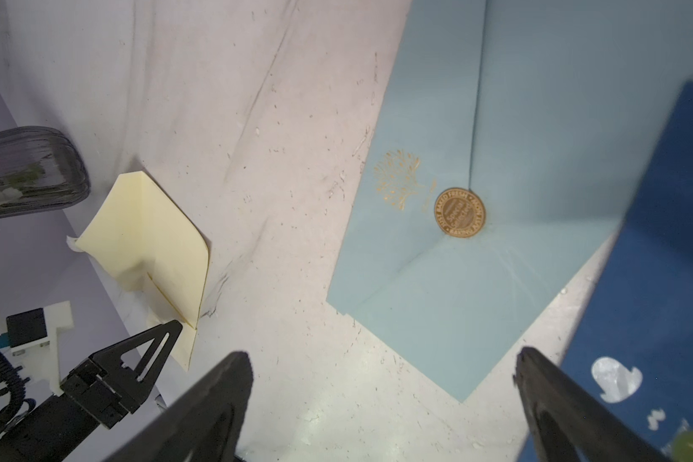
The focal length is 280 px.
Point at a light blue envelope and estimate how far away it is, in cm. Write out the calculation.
Location: (551, 52)
Edges: (412, 5), (632, 194)
Size in the image = √((632 - 412)² + (194 - 5)²) = 290 px
Physical size ≈ 11.3 cm
Depth = focal length × physical size / size in the image = 280 × 11.3 / 290 = 10.9 cm
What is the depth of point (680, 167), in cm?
9.6
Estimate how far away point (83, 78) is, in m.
0.295
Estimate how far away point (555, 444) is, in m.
0.079
